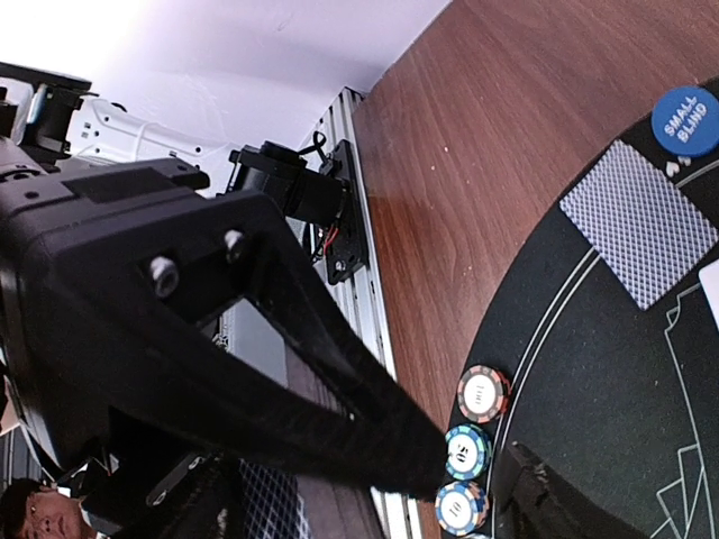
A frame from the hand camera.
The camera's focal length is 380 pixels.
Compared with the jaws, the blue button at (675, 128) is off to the right.
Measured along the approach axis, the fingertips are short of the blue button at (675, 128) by 0.120 metres.
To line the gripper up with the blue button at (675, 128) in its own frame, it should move 0.182 metres right and 0.096 metres up.
